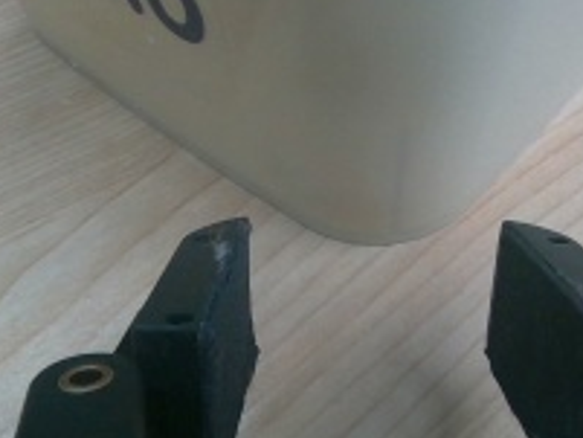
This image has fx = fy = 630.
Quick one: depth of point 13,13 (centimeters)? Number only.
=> 18.8
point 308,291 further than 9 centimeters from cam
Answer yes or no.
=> yes
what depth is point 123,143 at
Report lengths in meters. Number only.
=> 0.156
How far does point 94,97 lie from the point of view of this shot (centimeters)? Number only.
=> 16.6
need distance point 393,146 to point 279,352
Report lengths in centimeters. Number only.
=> 4.6
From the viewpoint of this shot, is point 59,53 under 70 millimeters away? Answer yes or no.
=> no
